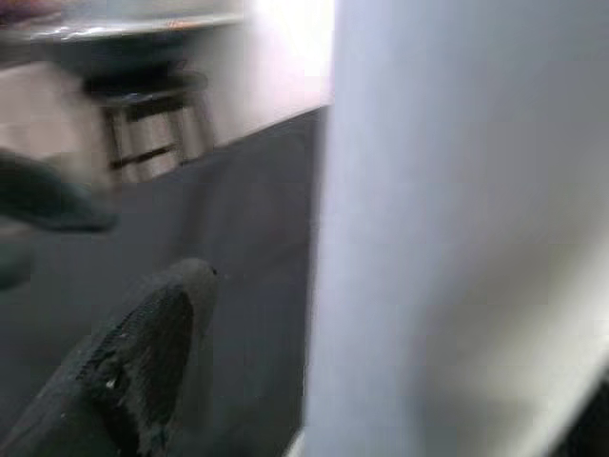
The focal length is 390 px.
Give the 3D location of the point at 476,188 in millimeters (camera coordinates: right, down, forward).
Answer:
(21, -4, 46)

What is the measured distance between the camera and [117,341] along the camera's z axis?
63mm

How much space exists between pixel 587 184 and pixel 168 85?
2.797 ft

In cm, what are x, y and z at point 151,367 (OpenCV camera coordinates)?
(-2.6, 2.5, 6.7)

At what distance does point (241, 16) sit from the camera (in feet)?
2.591

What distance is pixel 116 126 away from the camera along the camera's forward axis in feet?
2.602

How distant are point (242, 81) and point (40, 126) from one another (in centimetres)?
42.9

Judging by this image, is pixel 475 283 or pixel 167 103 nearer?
pixel 475 283

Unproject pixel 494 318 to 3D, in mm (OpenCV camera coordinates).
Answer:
(27, 13, 53)

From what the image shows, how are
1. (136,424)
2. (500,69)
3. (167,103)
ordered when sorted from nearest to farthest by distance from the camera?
(500,69), (136,424), (167,103)

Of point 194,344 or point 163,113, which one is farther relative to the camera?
point 163,113

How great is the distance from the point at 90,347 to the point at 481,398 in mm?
62

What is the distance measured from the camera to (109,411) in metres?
0.060

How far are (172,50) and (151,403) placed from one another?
2.709 feet

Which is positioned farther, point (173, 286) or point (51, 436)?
point (173, 286)

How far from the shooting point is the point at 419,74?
41mm

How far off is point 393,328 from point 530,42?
1.54 inches

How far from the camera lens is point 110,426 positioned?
61 millimetres

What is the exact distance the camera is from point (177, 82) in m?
0.789

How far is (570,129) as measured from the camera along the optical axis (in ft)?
0.143

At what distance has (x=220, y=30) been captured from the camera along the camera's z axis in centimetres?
81.5

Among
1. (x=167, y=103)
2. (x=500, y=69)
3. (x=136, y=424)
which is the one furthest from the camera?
(x=167, y=103)
